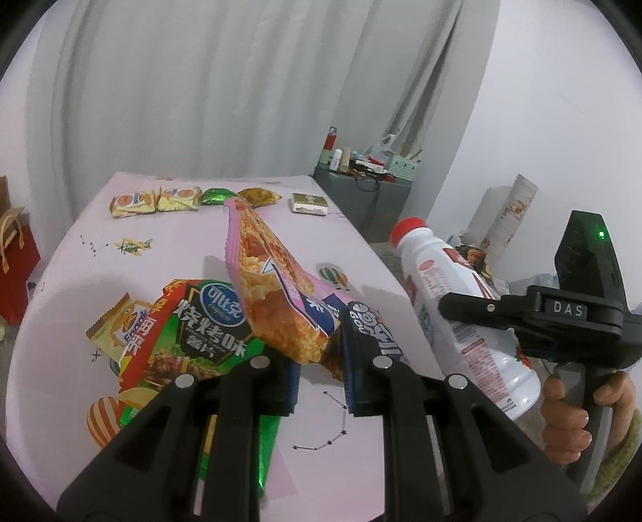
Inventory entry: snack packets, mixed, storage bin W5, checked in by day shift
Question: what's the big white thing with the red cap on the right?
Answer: It's a white plastic bottle with a printed label.

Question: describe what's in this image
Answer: A black gripper holds a snack packet over a pale table scattered with other wrapped snacks, while a hand grips a similar black device on the right near a white bottle.

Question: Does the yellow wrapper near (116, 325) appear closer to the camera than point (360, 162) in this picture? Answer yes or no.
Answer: yes

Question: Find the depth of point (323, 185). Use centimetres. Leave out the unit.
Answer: 111.0

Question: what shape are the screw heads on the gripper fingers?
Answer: round

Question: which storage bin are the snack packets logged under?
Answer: bin W5

